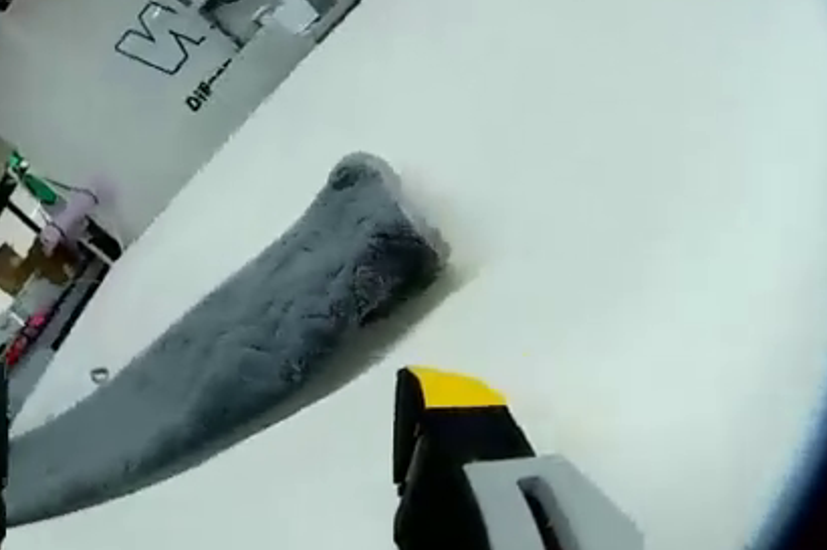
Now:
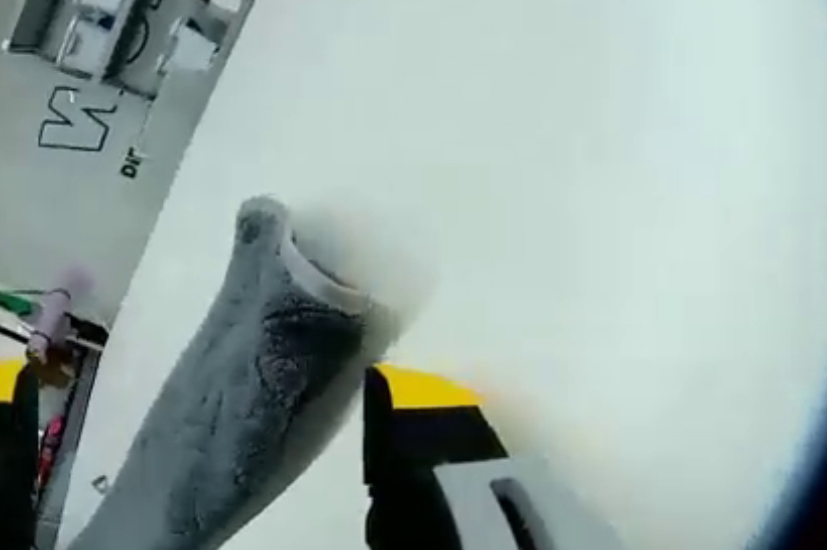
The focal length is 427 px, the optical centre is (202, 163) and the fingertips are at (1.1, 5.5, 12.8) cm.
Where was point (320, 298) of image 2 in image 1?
[420, 233]
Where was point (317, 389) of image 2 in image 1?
[384, 312]
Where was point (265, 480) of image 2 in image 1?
[310, 382]
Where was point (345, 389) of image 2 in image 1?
[403, 322]
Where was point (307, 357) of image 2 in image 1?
[393, 278]
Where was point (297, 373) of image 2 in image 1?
[381, 288]
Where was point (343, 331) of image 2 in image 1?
[422, 269]
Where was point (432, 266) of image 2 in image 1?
[500, 239]
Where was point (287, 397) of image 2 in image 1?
[365, 307]
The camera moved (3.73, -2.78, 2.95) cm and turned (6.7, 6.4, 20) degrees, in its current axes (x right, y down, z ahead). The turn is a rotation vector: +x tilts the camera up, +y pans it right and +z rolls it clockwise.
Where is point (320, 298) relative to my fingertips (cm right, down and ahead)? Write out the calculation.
Same point in image 1: (420, 233)
Lens distortion: too large to triangulate
Depth by eye ~ 15.4 cm
Right of the camera ~ 4.5 cm
Down from the camera ~ 5.2 cm
From the fingertips = (right, down, depth) - fingertips = (4.5, 5.2, 15.4) - (1.1, 5.5, 12.8) = (3.4, -0.3, 2.6) cm
If I closed now, would that point be between the fingertips? no
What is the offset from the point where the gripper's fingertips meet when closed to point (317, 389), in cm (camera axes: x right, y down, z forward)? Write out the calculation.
Same point in image 1: (384, 312)
Lens distortion: too large to triangulate
Depth by eye ~ 15.7 cm
Right of the camera ~ 4.8 cm
Down from the camera ~ 9.5 cm
From the fingertips = (right, down, depth) - fingertips = (4.8, 9.5, 15.7) - (1.1, 5.5, 12.8) = (3.7, 4.0, 2.9) cm
If I closed now, would that point be between the fingertips? no
